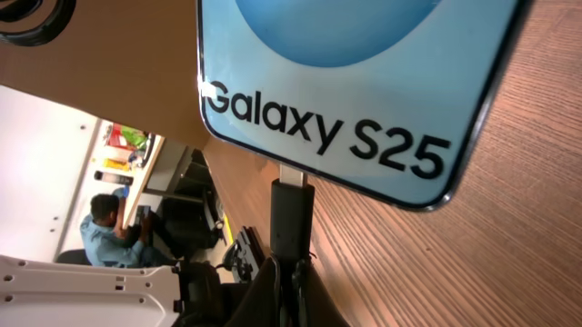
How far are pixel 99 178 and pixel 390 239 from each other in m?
2.210

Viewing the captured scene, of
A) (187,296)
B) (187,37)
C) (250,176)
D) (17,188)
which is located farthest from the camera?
(17,188)

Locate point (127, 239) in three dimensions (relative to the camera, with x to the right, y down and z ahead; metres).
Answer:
(-1.099, 0.525, 2.009)

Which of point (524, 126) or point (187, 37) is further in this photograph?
point (187, 37)

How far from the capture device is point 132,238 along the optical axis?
2018mm

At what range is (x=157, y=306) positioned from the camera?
0.320m

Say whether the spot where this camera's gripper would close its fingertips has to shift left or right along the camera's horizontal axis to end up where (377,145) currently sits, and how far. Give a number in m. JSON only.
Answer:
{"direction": "right", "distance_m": 0.019}

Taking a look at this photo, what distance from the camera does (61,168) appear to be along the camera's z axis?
2077 mm

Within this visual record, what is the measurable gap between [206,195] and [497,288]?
2369mm

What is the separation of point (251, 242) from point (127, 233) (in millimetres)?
1825

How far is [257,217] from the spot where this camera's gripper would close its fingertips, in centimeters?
46.8

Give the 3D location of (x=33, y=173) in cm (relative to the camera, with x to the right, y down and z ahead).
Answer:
(-176.5, 7.7, 202.2)

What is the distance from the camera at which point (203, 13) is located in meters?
0.075

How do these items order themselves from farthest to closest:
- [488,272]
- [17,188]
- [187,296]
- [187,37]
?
[17,188], [187,37], [187,296], [488,272]

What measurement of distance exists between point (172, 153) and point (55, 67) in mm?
1691

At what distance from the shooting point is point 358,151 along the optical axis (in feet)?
0.212

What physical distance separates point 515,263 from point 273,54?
10.71 inches

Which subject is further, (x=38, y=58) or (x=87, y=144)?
(x=87, y=144)

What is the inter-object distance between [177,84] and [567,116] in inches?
28.86

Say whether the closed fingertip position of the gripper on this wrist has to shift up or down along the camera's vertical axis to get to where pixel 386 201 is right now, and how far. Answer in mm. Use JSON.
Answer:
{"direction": "up", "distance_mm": 26}

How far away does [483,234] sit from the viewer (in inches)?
10.15

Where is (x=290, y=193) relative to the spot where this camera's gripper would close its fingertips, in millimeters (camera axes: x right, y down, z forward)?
(1, -26, -12)

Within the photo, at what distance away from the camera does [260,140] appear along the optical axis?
79mm

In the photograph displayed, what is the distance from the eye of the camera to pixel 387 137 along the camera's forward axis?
0.060m

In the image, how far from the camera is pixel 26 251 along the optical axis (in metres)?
2.273

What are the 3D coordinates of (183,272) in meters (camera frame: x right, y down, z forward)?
(-0.134, 0.140, 0.375)

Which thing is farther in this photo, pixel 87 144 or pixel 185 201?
pixel 185 201
